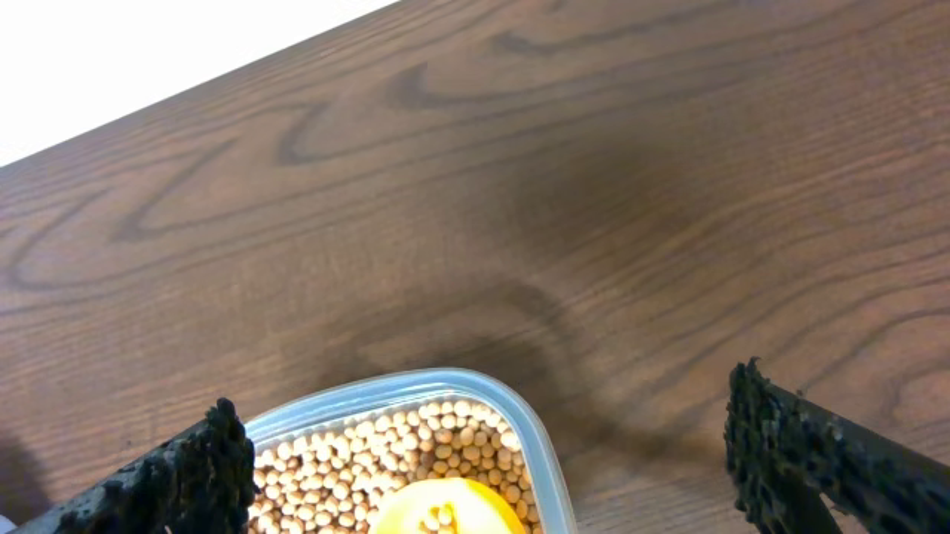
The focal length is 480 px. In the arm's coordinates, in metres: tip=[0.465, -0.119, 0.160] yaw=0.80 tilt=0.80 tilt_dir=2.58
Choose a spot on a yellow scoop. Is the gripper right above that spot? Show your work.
Yellow scoop: pixel (460, 497)
Spot straight below the gripper: (523, 442)
Offset right in the picture ≈ -0.024 m
Offset up in the picture ≈ -0.019 m
Picture right, in the arm's axes = (cos(yaw), sin(yaw)) = (cos(0.80), sin(0.80)) = (0.697, 0.717)
Picture up, in the arm's axes = (-sin(yaw), cos(yaw)) = (-0.717, 0.697)
Move = offset right × picture right + offset up × picture up = -0.024 × (0.697, 0.717) + (-0.019) × (-0.717, 0.697) = (-0.003, -0.030) m
Target = tip + move = (0.465, -0.119) + (-0.003, -0.030) = (0.462, -0.149) m
Distance to move = √((-0.003)² + (-0.030)²) = 0.030 m
Lined up (within 0.02 m)? 0.030 ≥ 0.02, so no
